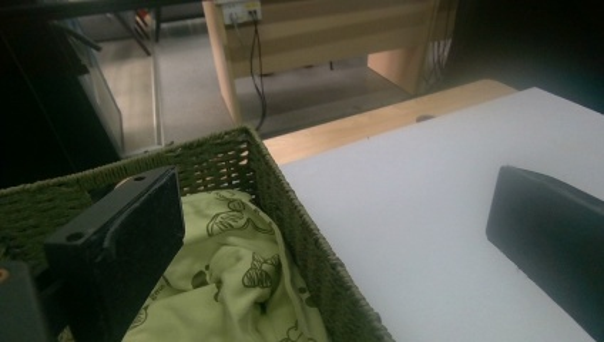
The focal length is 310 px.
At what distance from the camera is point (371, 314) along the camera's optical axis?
173mm

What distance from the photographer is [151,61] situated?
2762 millimetres

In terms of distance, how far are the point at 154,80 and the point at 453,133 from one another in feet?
8.17

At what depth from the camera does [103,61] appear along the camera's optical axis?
9.244ft

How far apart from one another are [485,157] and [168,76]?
8.394 ft

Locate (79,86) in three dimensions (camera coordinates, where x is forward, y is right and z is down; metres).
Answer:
(1.146, -0.834, -0.318)

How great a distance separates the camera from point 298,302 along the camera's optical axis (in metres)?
0.25

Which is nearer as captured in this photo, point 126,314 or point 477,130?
point 126,314

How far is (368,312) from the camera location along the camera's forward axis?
0.568 ft

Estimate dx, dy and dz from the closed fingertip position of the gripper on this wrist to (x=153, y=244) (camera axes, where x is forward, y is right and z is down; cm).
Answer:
(-3.8, -4.6, 1.1)

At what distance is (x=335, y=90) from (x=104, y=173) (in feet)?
6.47

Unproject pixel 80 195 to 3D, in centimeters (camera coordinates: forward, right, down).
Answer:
(29.4, -21.3, 2.4)

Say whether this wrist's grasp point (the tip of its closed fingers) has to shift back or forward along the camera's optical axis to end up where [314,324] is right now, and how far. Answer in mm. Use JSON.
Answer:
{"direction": "forward", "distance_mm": 139}

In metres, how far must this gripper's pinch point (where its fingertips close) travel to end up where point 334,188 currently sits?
0.31

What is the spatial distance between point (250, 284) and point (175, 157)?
5.88 inches

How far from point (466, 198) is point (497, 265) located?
0.326 feet

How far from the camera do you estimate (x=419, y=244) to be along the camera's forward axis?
1.148ft

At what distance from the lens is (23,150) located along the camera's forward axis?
3.430 ft

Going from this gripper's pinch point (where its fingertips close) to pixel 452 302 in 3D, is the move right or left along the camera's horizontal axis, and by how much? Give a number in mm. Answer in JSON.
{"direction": "right", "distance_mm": 135}

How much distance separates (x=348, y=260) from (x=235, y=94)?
150.0 centimetres

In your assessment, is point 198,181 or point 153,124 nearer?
point 198,181

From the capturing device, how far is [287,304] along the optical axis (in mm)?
279

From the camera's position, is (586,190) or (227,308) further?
(586,190)

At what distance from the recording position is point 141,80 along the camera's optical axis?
2460 mm

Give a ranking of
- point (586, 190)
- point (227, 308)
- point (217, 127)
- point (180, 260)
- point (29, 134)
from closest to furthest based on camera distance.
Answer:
point (227, 308) → point (180, 260) → point (586, 190) → point (29, 134) → point (217, 127)

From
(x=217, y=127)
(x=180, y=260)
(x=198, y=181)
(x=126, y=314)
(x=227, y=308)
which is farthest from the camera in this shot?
(x=217, y=127)

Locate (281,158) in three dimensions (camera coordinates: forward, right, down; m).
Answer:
(0.511, -0.034, -0.020)
